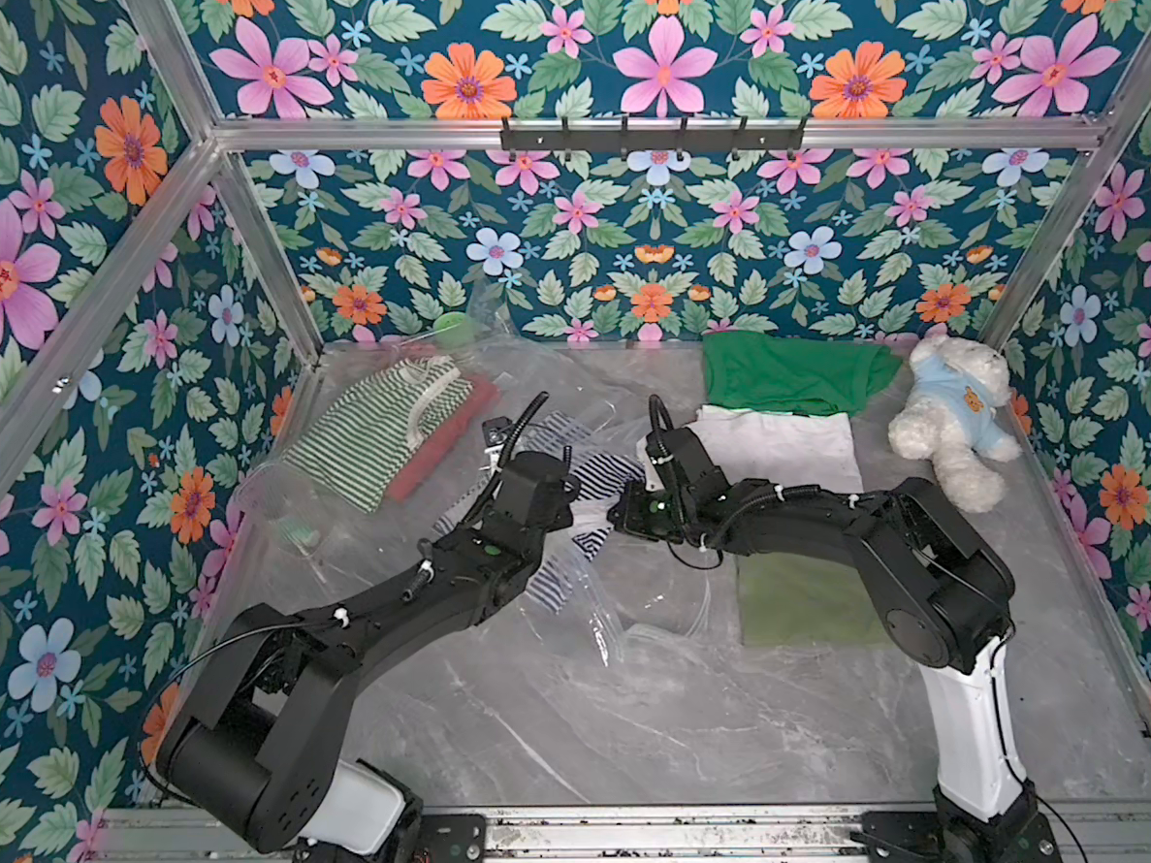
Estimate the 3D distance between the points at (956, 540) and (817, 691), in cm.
37.7
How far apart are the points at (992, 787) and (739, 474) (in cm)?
51.5
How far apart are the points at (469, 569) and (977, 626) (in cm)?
41.4
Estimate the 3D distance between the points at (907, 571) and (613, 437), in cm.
52.4
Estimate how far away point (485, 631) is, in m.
0.91
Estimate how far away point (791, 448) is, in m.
1.07
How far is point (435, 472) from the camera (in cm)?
105.2
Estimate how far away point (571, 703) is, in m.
0.85
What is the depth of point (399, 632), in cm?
52.6
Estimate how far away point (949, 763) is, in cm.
64.0
